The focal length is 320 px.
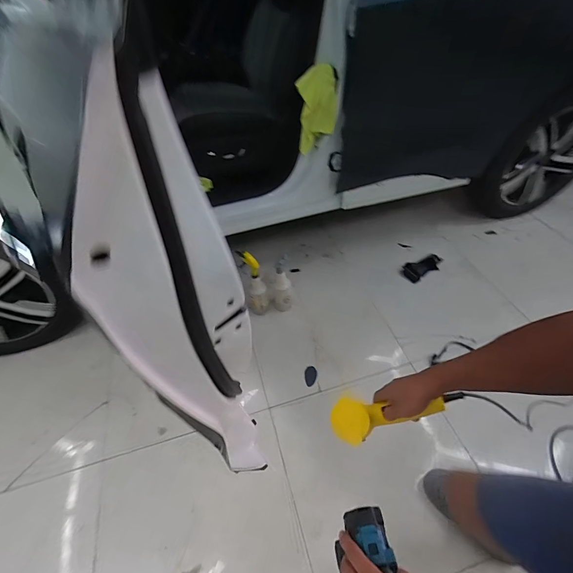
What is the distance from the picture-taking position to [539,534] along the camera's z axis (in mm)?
493

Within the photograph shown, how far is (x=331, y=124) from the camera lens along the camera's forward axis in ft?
3.973

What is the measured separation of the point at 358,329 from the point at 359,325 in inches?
0.82

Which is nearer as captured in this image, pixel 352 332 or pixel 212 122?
pixel 212 122

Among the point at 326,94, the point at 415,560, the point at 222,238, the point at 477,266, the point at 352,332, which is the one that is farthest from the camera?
the point at 477,266

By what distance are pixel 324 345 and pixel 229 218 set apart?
690mm

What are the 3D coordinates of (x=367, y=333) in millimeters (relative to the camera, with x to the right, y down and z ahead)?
(364, 211, 1428)

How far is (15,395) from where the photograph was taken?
4.284 feet

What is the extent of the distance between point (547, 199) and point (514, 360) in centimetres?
200.2

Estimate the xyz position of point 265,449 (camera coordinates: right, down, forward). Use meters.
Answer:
(-0.073, 0.579, 1.133)

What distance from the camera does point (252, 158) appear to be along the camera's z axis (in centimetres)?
138.9

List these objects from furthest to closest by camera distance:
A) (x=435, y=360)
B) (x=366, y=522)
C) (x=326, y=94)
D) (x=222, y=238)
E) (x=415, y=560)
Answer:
(x=435, y=360)
(x=326, y=94)
(x=415, y=560)
(x=366, y=522)
(x=222, y=238)

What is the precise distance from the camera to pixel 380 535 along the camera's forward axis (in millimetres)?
455

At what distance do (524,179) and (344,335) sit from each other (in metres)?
1.290

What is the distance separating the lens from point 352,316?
1479 millimetres

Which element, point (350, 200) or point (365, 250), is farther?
point (365, 250)

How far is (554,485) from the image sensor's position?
51.6 centimetres

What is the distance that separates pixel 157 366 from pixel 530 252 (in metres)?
2.028

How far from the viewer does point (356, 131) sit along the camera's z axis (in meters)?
1.292

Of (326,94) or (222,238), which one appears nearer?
(222,238)

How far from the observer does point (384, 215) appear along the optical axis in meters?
1.648

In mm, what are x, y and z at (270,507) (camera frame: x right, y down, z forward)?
(-51, 722, 1045)

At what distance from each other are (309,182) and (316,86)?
36.6 centimetres
